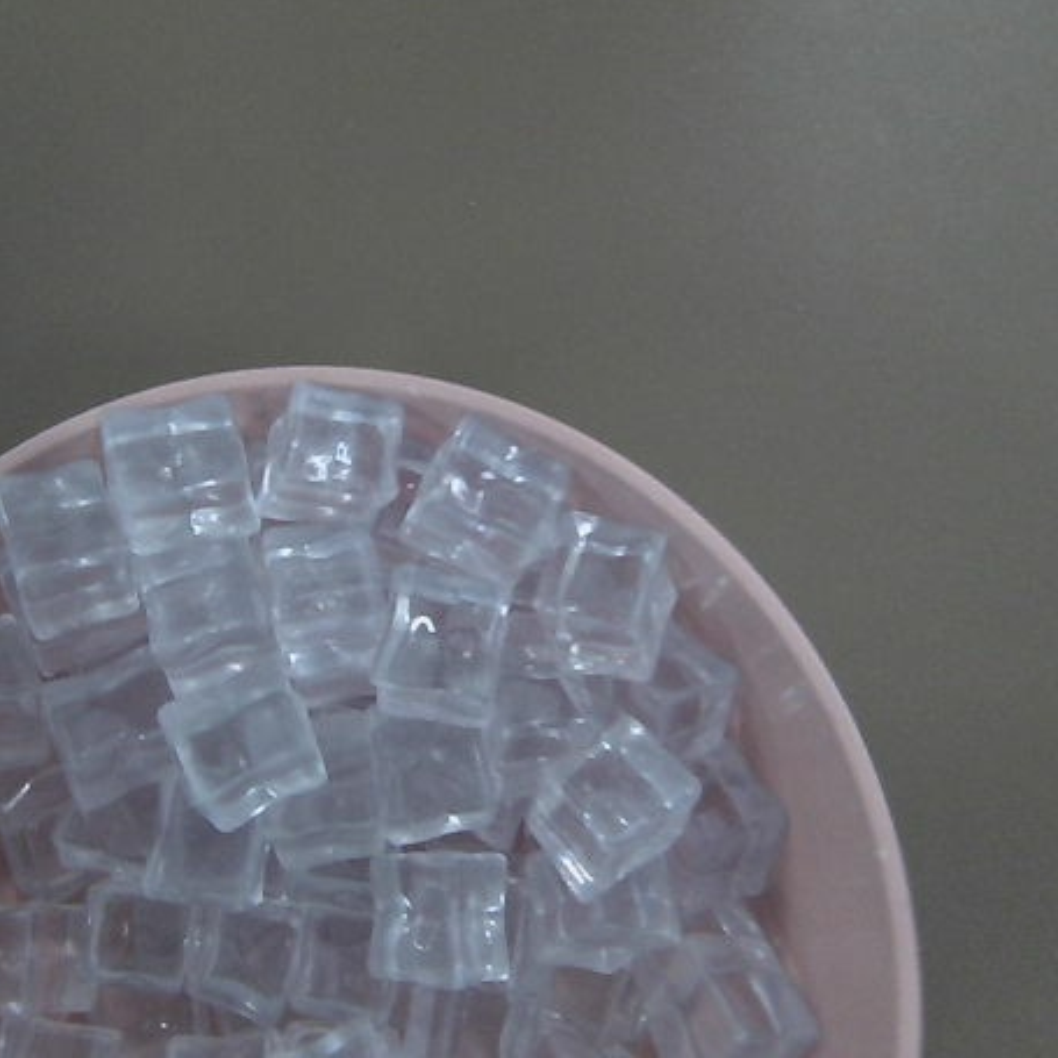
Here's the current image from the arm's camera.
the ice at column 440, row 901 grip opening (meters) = 0.025
